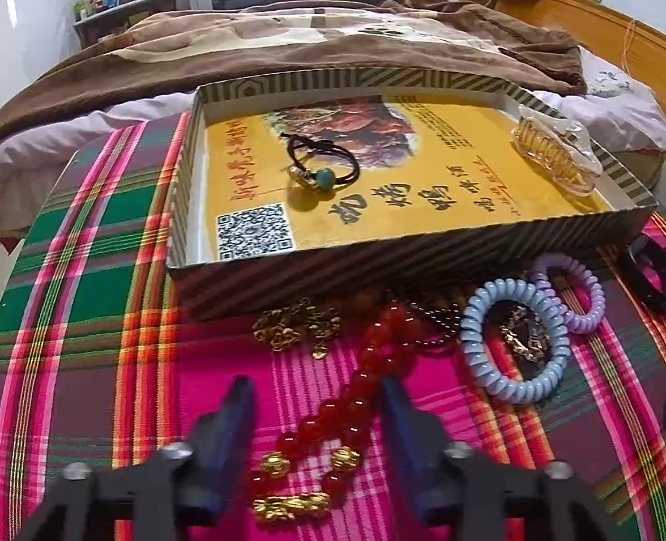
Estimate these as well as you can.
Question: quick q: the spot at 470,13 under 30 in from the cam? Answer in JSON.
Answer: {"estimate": false}

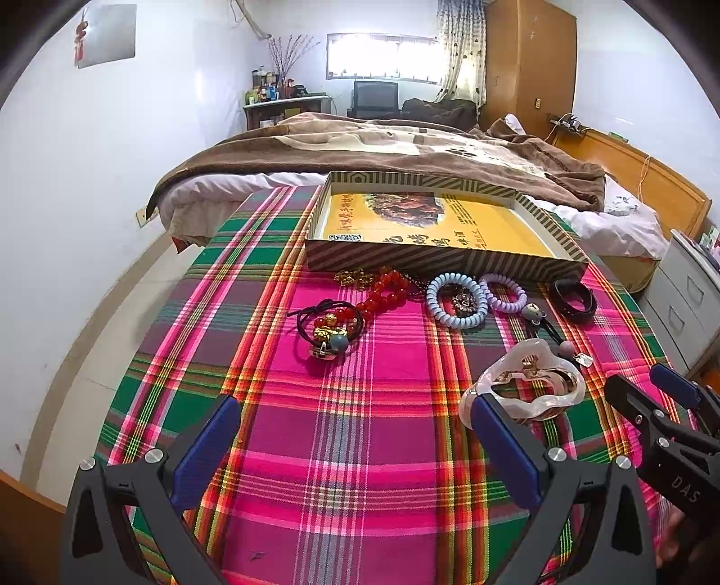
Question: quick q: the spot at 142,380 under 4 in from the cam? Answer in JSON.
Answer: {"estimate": false}

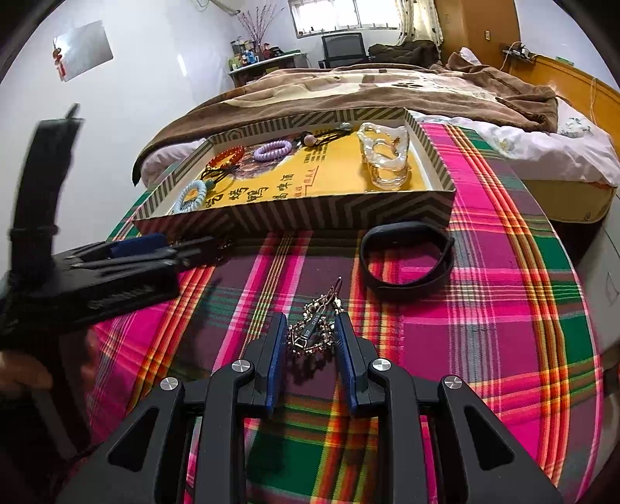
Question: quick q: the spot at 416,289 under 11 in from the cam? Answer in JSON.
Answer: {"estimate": true}

